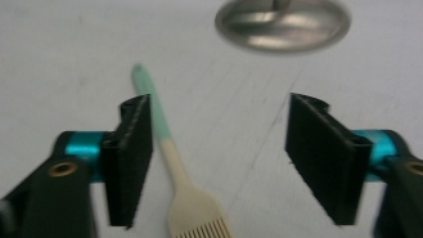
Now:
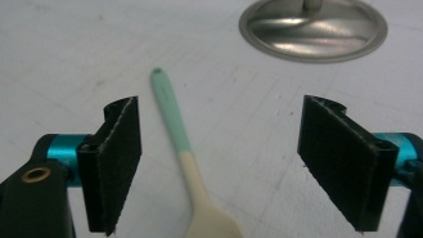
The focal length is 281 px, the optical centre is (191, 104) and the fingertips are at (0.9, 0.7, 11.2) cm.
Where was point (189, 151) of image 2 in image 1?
[170, 139]
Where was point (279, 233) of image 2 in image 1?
[254, 206]
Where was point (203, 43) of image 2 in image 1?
[181, 40]
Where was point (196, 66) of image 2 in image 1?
[174, 61]
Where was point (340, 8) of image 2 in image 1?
[307, 3]
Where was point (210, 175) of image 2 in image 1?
[190, 159]
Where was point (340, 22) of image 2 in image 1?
[307, 16]
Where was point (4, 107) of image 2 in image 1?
out of view
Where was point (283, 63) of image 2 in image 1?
[256, 56]
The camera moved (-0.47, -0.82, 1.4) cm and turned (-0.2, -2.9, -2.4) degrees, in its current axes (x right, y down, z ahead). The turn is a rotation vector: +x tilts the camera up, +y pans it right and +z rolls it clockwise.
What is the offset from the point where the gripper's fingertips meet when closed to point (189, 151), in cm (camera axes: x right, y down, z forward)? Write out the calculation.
In image 1: (170, 139)
Lens distortion: small
With the camera's turn undone = (170, 139) rotated by (0.2, 2.9, 2.4) degrees = (183, 137)
Parallax in y = 137 - 151 = -14 px
Pixels from centre = 137 - 104 = 33 px
Depth = (focal length * move down - pixels from centre * move ahead) / parallax = (281 * (-0.82) - 33 * 1.4) / (-14) = (-230.42 - 46.2) / (-14) = -276.62 / (-14) = 19.8 cm
Right of the camera = (x - centre x) * depth / focal length = (189 - 191) * 19.8 / 281 = -0.1 cm
Down from the camera = (y - centre y) * depth / focal length = (151 - 104) * 19.8 / 281 = 3.3 cm
From the fingertips = (right, down, depth) - fingertips = (-0.1, 3.3, 19.8) - (0.9, 0.7, 11.2) = (-1.0, 2.6, 8.6) cm
Would closing now pinch that exact spot? no
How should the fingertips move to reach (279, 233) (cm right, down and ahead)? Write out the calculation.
In image 1: (254, 206)
Lens distortion: small
With the camera's turn undone = (254, 206) rotated by (0.2, 2.9, 2.4) degrees = (265, 209)
Parallax in y = 209 - 233 = -24 px
Pixels from centre = 209 - 104 = 105 px
Depth = (focal length * move down - pixels from centre * move ahead) / parallax = (281 * (-0.82) - 105 * 1.4) / (-24) = (-230.42 - 147) / (-24) = -377.42 / (-24) = 15.7 cm
Right of the camera = (x - centre x) * depth / focal length = (279 - 191) * 15.7 / 281 = 4.9 cm
Down from the camera = (y - centre y) * depth / focal length = (233 - 104) * 15.7 / 281 = 7.2 cm
From the fingertips = (right, down, depth) - fingertips = (4.9, 7.2, 15.7) - (0.9, 0.7, 11.2) = (4.0, 6.5, 4.5) cm
Would closing now pinch that exact spot? no
